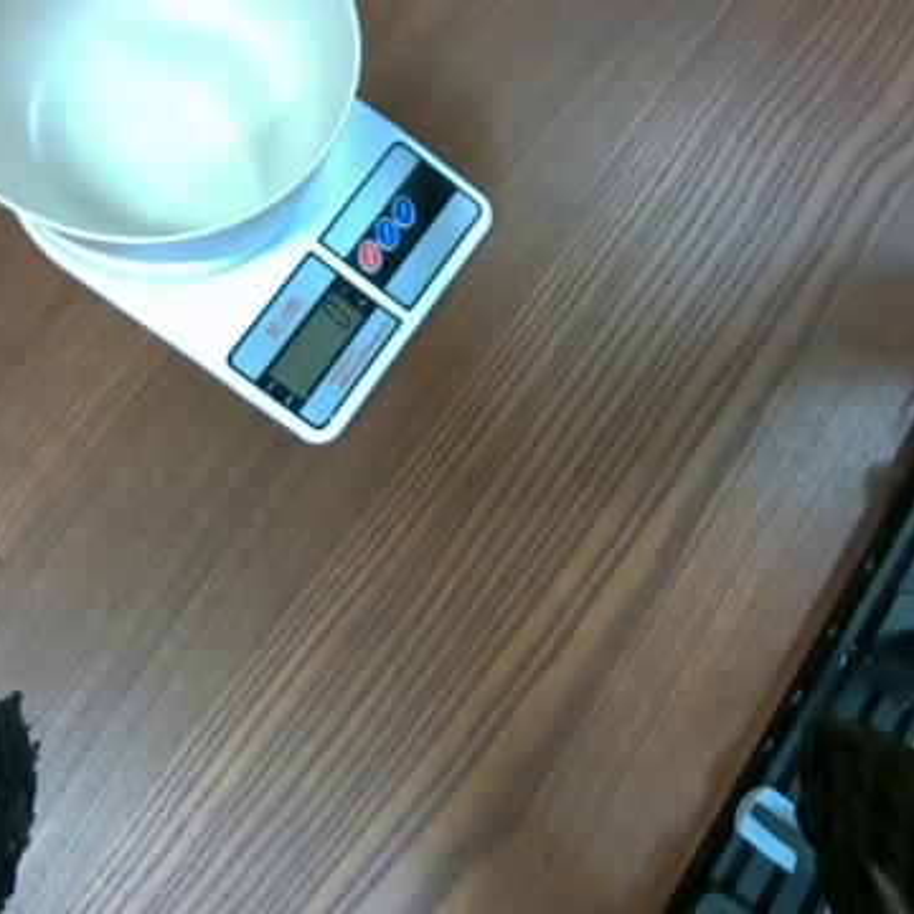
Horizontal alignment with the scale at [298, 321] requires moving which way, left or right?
Left.
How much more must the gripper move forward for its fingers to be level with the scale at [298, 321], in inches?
12.0 in.
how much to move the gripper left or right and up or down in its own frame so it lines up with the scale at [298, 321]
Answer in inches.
Left: 2.5 in, then down: 1.6 in.
